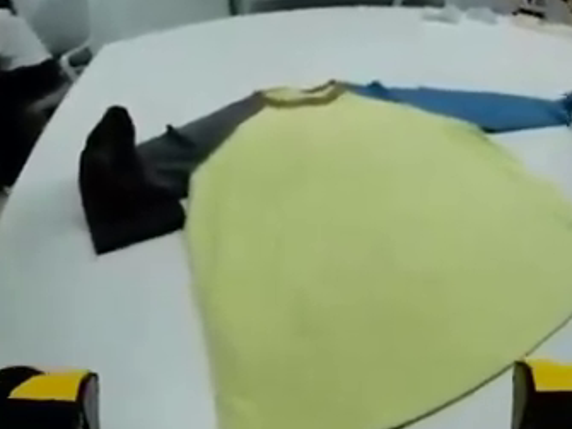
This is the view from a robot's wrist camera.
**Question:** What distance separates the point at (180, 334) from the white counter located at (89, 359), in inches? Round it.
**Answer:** roughly 3 inches

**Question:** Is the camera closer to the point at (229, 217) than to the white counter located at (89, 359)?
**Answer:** no

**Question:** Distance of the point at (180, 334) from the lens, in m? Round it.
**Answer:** roughly 0.23 meters

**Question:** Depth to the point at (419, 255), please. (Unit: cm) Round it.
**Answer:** roughly 26 centimeters

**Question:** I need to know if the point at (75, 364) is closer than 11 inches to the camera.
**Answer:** yes

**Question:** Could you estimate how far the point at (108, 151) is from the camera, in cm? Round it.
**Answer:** roughly 30 centimeters

